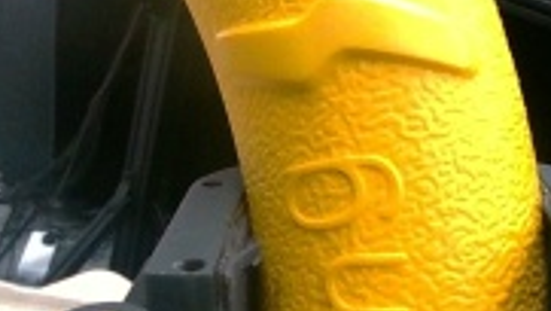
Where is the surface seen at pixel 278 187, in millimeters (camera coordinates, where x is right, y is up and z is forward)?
(1, -4, 87)

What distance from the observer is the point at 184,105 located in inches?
63.73

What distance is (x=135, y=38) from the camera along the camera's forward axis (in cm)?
163.5

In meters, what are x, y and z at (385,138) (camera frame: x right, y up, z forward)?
(0.014, 0.002, 0.082)

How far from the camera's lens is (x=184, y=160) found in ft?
5.516

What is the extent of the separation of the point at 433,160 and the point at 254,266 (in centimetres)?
2.7

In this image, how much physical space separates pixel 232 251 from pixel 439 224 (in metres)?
0.027

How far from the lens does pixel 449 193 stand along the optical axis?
0.269ft

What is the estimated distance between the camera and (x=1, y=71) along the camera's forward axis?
1.818 meters

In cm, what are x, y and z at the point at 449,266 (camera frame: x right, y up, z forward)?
(2.2, -1.4, 8.1)

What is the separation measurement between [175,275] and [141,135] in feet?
5.152

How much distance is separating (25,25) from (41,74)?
11.9 centimetres

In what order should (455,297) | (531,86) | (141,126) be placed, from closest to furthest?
(455,297)
(531,86)
(141,126)

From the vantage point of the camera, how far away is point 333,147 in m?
0.083

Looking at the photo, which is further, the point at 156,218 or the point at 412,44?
the point at 156,218

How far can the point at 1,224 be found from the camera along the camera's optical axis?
6.347 feet

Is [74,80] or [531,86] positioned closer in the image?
[531,86]

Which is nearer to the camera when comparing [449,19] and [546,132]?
[449,19]

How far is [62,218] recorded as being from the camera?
1928mm

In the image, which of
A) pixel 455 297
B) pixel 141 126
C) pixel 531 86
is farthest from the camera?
pixel 141 126

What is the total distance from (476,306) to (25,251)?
191.7cm

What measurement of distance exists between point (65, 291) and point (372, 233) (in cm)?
65.2

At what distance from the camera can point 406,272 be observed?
81mm
